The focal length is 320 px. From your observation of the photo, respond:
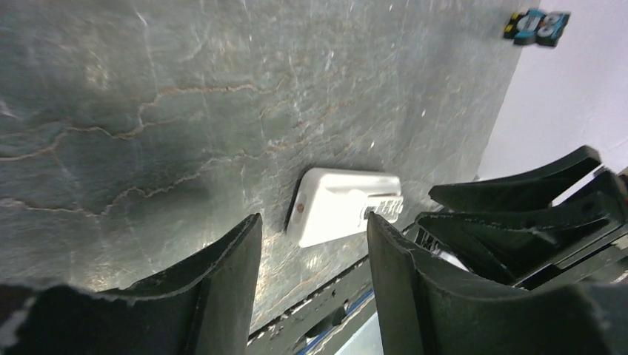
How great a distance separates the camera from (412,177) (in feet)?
1.200

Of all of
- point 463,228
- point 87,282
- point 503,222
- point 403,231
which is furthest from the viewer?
point 403,231

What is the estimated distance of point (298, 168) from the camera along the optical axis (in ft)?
0.614

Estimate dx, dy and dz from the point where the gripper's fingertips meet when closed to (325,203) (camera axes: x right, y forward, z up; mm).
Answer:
(6, 43, 4)

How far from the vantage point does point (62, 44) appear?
85 millimetres

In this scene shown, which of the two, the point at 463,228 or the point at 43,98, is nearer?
the point at 43,98

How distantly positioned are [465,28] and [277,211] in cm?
28.6

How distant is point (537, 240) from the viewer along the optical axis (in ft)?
0.712

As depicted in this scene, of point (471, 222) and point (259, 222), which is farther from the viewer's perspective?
point (471, 222)

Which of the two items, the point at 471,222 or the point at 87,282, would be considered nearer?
the point at 87,282

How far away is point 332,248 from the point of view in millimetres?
263

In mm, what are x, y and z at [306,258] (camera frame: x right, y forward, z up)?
(-9, 234, -59)

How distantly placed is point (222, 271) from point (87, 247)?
0.060m

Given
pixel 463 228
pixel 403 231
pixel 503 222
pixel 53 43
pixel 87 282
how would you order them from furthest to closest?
1. pixel 403 231
2. pixel 463 228
3. pixel 503 222
4. pixel 87 282
5. pixel 53 43

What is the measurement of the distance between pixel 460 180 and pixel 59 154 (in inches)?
24.42

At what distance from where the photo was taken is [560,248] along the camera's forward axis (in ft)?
0.667

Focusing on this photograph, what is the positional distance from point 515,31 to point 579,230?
1.239 ft

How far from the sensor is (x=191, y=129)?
124mm

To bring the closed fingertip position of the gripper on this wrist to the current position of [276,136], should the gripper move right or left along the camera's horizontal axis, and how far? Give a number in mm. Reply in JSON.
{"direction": "left", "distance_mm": 19}

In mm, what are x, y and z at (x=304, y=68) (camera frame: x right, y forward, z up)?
(-8, 161, 55)

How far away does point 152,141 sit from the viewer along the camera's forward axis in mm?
113

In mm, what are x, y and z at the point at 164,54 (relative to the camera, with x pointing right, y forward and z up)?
(-52, 106, 41)

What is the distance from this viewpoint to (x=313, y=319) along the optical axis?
0.284 metres

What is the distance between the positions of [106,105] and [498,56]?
557mm

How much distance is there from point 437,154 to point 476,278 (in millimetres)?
359

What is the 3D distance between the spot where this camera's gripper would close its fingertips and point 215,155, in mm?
53

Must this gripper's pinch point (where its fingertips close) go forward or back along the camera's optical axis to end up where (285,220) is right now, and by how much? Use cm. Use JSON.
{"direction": "forward", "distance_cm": 4.6}
